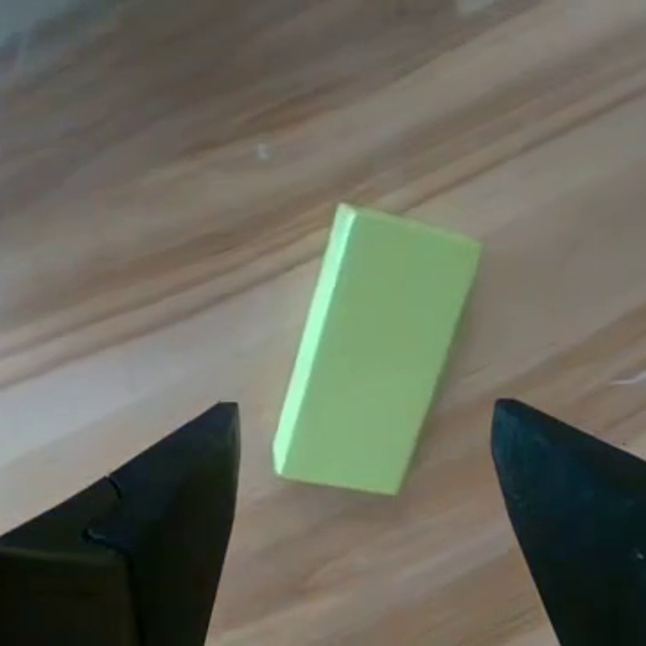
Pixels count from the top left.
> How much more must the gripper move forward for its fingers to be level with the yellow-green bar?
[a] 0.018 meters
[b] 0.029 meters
b
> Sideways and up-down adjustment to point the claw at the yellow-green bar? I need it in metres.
Right 0.003 meters, then up 0.004 meters.
